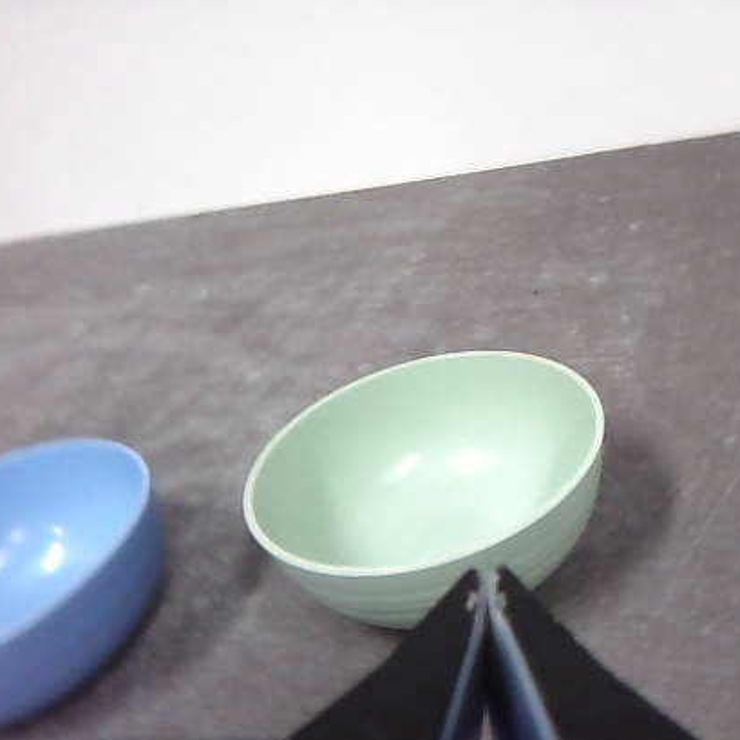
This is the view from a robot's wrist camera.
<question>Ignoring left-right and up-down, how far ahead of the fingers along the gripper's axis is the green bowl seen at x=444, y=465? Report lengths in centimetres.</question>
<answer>roughly 21.9 cm</answer>
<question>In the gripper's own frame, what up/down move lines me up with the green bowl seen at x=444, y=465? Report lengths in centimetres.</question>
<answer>7.4 cm down</answer>
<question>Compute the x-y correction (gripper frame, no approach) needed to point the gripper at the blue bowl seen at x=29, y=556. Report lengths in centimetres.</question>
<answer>20.7 cm to the left / 11.5 cm down</answer>
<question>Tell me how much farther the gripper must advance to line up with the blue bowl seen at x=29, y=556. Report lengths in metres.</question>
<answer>roughly 0.211 m</answer>
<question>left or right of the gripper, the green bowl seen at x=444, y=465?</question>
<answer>left</answer>
